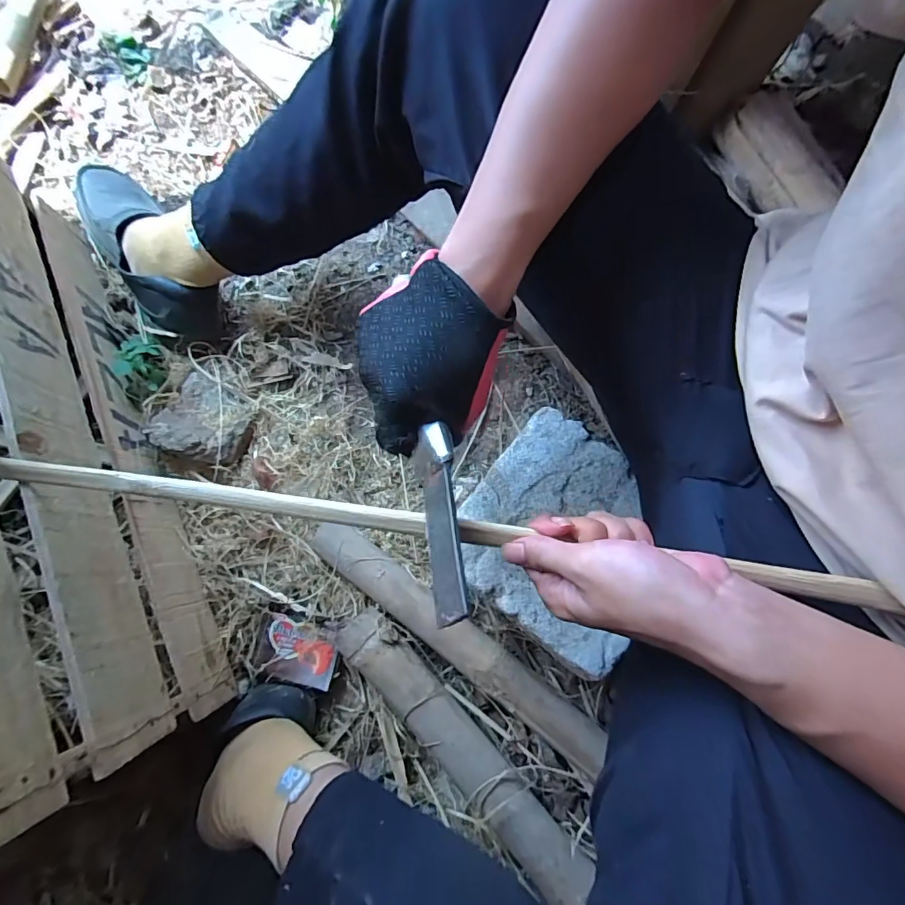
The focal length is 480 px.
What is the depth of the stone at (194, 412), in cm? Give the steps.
Edge pixels: (230, 369), (164, 452)
True span: about 12.3 cm
Apparent span = sqrt((230 - 164)^2 + (452 - 369)^2) = 106 px
Distance = focal length * true span / apparent span = 480 * 12.3 / 106 = 55.7 cm
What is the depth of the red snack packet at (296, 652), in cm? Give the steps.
Edge pixels: (258, 643), (336, 662)
True span: about 8.7 cm
Apparent span = sqrt((336 - 258)^2 + (662 - 643)^2) = 80 px
Distance = focal length * true span / apparent span = 480 * 8.7 / 80 = 52.2 cm
